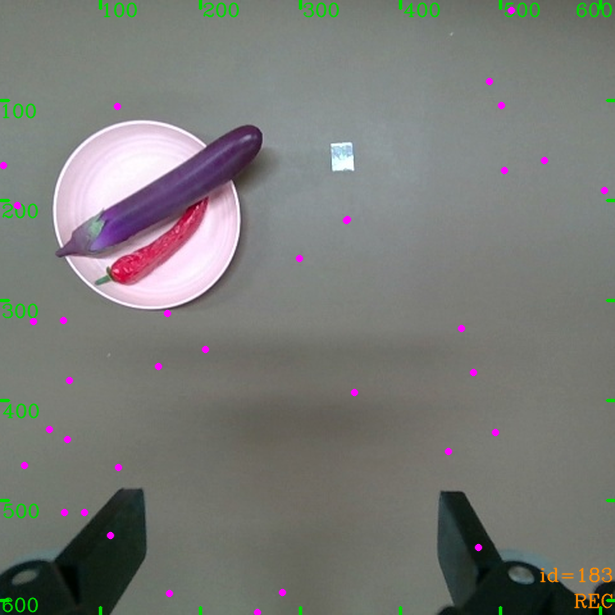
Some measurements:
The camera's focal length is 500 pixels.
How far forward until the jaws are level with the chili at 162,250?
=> approximately 38 centimetres
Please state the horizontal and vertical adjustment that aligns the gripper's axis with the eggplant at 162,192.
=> left by 15 centimetres; up by 15 centimetres
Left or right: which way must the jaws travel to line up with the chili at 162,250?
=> left
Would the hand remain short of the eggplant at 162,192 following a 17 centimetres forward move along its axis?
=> yes
